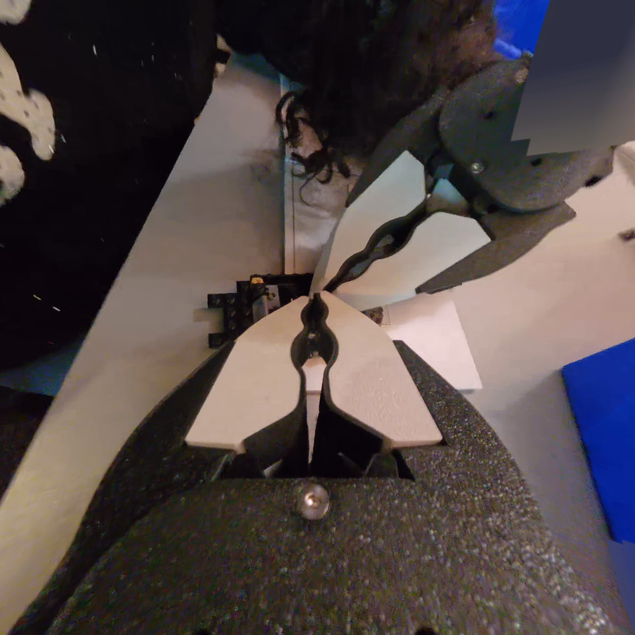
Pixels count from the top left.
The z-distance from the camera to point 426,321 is 19.1 cm.
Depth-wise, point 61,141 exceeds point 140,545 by 10.4 cm.
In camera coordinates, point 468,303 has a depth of 20.9 cm.
